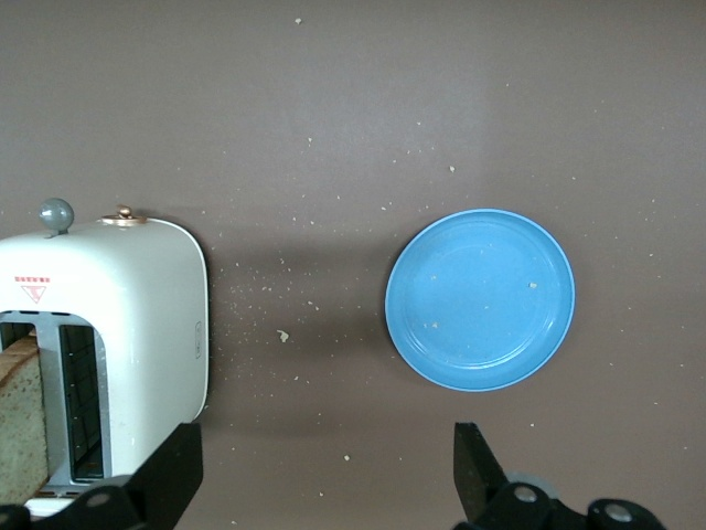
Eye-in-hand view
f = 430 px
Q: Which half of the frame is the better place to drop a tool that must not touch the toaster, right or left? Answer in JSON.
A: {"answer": "right"}
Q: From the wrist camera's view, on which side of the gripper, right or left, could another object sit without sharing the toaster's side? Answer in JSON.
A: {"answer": "right"}
